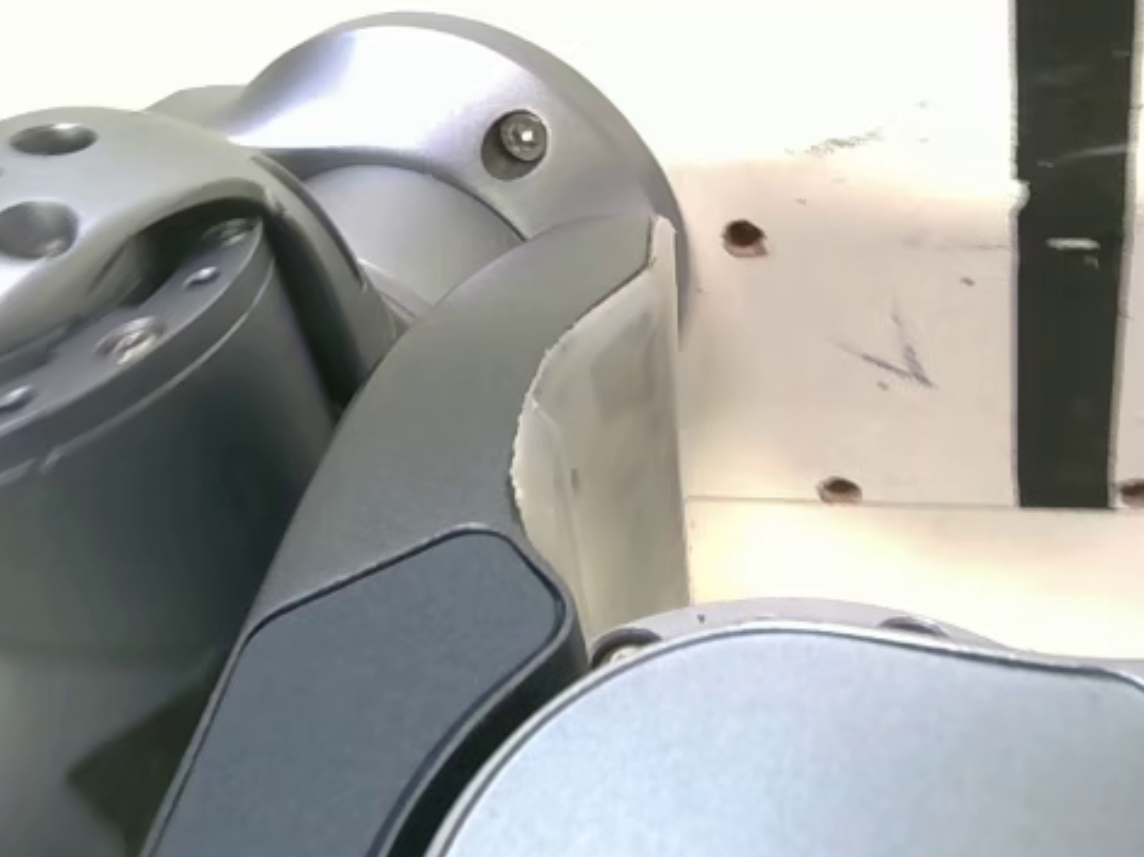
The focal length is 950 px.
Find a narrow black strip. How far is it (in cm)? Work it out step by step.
Location: (1079, 95)
Opposite edges: (1017, 121), (1136, 127)
Size in pixels = sqrt((1136 - 1017)**2 + (127 - 121)**2) = 119 px
True size ~ 2.0 cm
Distance = focal length * true size / size in pixels = 950 * 2.0 / 119 = 16.0 cm
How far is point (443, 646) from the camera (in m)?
0.066
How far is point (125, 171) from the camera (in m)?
0.103
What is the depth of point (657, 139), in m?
0.187
